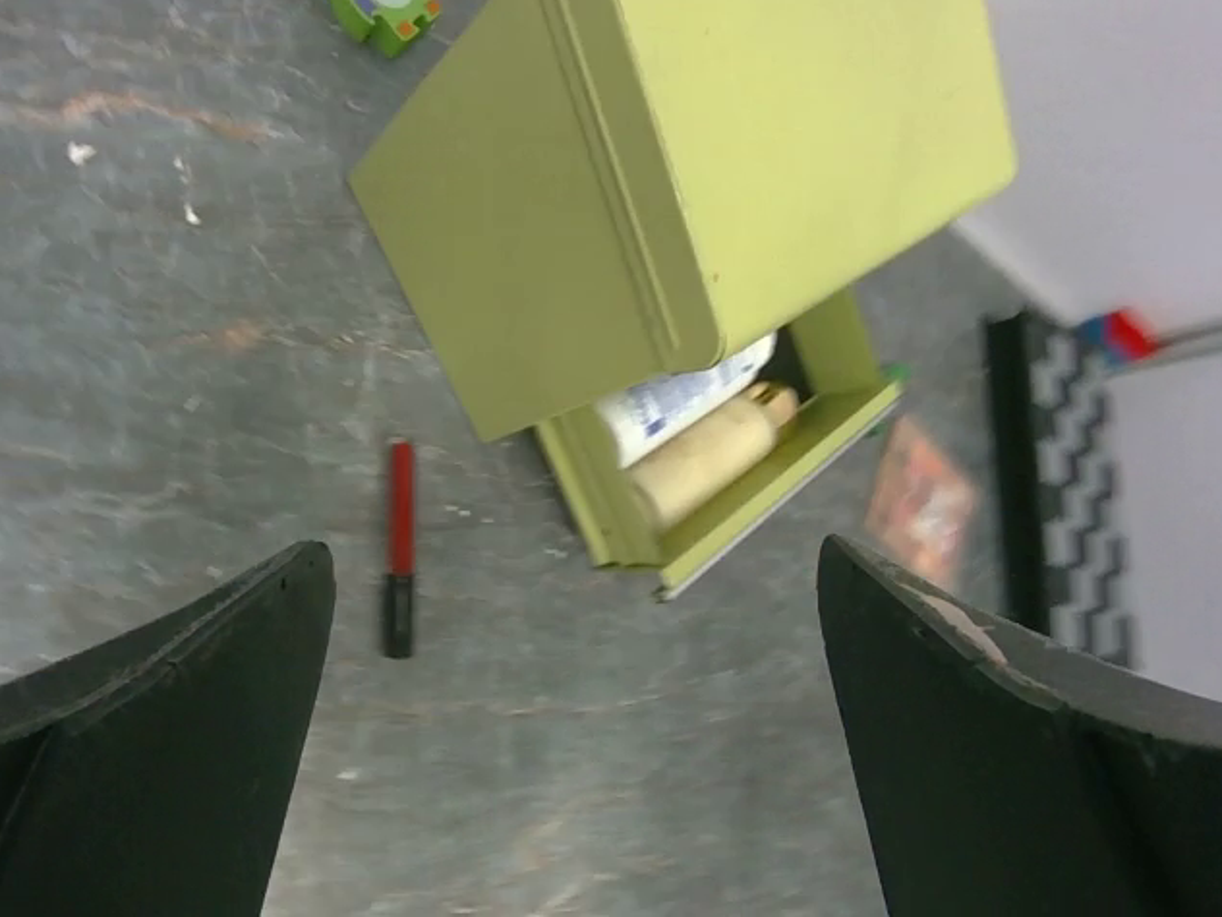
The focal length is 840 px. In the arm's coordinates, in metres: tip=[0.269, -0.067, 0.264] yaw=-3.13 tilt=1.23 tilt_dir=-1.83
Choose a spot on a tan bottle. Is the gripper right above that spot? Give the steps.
Tan bottle: at (693, 467)
Where the gripper would land: (215, 627)
Offset right in the image: about 0.218 m
Offset up in the image: about 0.087 m
Image right, in the arm's axes = (cos(yaw), sin(yaw)) = (cos(-3.13), sin(-3.13)) = (-1.000, -0.012)
Image up, in the arm's axes = (-sin(yaw), cos(yaw)) = (0.012, -1.000)
Move = offset right * image right + offset up * image up = 0.218 * (-1.000, -0.012) + 0.087 * (0.012, -1.000) = (-0.217, -0.090) m
Goal = tip + move = (0.269, -0.067) + (-0.217, -0.090) = (0.052, -0.157) m
Length of the move = sqrt((-0.217)^2 + (-0.090)^2) = 0.235 m
Lined up (within 0.02 m)? 0.235 >= 0.02, so no
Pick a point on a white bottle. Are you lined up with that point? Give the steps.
White bottle: at (646, 413)
Where the gripper would land: (215, 627)
Offset right in the image: about 0.180 m
Offset up in the image: about 0.109 m
Image right, in the arm's axes = (cos(yaw), sin(yaw)) = (cos(-3.13), sin(-3.13)) = (-1.000, -0.012)
Image up, in the arm's axes = (-sin(yaw), cos(yaw)) = (0.012, -1.000)
Move = offset right * image right + offset up * image up = 0.180 * (-1.000, -0.012) + 0.109 * (0.012, -1.000) = (-0.179, -0.111) m
Goal = tip + move = (0.269, -0.067) + (-0.179, -0.111) = (0.090, -0.178) m
Length of the move = sqrt((-0.179)^2 + (-0.111)^2) = 0.211 m
Lined up (within 0.02 m)? 0.211 >= 0.02, so no
